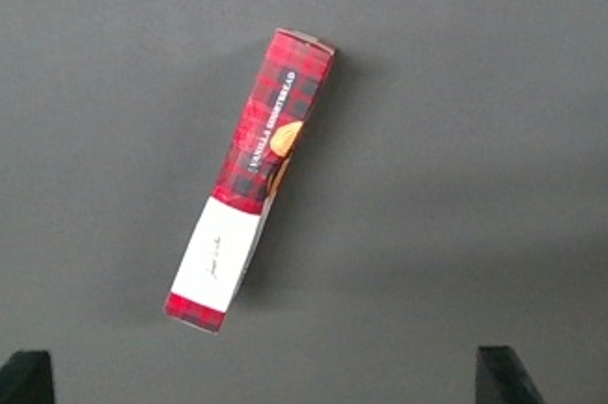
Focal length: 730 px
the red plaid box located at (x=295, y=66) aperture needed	4.2 centimetres
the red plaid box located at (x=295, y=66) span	21.5 centimetres
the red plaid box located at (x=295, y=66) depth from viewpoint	47.7 centimetres
